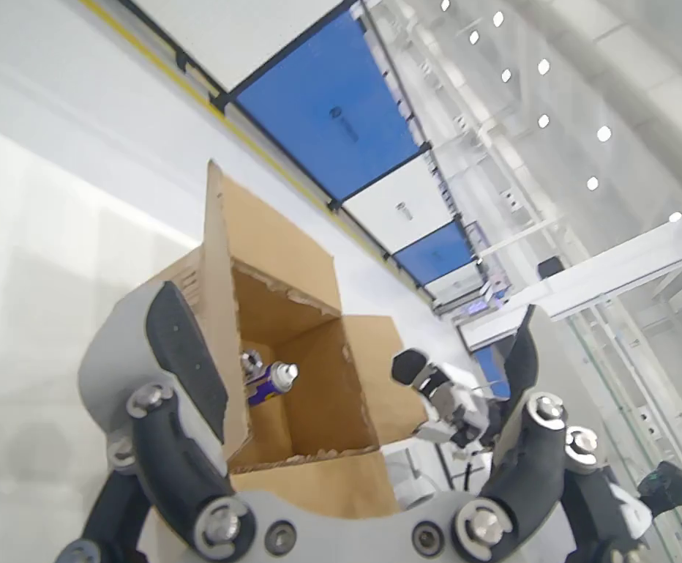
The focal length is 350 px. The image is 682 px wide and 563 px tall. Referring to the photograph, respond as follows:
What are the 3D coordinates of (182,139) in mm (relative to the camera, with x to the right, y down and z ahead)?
(-824, -739, 1840)

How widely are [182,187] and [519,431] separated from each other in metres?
1.845

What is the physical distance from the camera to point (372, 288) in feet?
11.882

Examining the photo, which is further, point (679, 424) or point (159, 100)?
point (679, 424)

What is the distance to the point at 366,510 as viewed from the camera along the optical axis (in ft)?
1.319

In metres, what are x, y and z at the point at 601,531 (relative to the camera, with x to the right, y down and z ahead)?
(0.051, 0.049, 0.061)

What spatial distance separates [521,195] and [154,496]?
24.308ft

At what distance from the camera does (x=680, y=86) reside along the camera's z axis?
3998mm

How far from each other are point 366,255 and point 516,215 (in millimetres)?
3972

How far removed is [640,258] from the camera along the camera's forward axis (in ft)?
14.265

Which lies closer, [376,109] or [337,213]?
[376,109]

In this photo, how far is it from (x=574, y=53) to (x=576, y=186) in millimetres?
2137

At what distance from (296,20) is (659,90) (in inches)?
191.94

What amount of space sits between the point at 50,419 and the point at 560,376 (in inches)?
16.72

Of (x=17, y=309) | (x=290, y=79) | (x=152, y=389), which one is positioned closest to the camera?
(x=152, y=389)

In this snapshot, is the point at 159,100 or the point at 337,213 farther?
the point at 337,213

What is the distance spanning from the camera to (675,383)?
524.9 cm

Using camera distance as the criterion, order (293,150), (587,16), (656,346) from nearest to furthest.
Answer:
1. (293,150)
2. (587,16)
3. (656,346)

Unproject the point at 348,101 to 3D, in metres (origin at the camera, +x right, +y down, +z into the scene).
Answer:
(0.056, -1.328, 2.594)

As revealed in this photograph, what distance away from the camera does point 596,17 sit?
456.7 cm

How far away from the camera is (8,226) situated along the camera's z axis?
37.3 cm

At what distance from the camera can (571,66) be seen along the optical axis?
16.898 ft

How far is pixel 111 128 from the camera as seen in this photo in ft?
4.707
